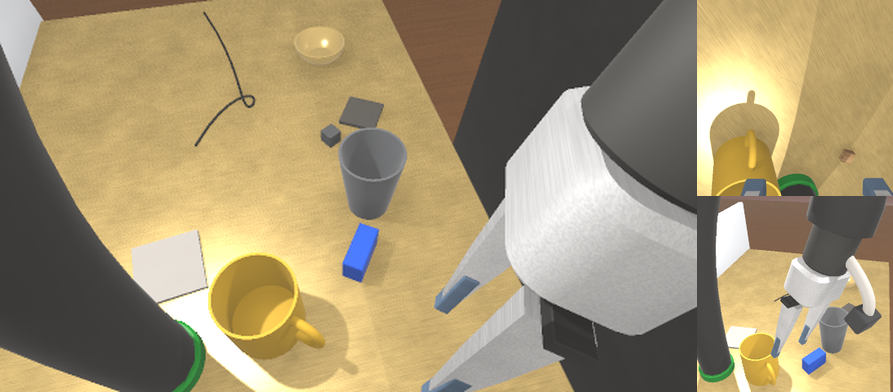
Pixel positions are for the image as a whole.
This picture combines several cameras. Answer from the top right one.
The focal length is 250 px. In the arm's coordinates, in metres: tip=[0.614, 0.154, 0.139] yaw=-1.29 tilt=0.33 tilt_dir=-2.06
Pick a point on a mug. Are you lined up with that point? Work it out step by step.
Mug: pixel (738, 167)
Where the gripper would land: (758, 58)
Offset right in the image ≈ -0.042 m
Offset up in the image ≈ -0.120 m
Image right, in the arm's axes = (cos(yaw), sin(yaw)) = (cos(-1.29), sin(-1.29)) = (0.277, -0.961)
Image up, in the arm's axes = (-sin(yaw), cos(yaw)) = (0.961, 0.277)
Move = offset right × image right + offset up × image up = -0.042 × (0.277, -0.961) + (-0.120) × (0.961, 0.277) = (-0.127, 0.007) m
New position = tip + move = (0.614, 0.154) + (-0.127, 0.007) = (0.487, 0.161) m
Length of the move = √((-0.127)² + 0.007²) = 0.127 m
Lined up (within 0.02 m)? 0.127 ≥ 0.02, so no
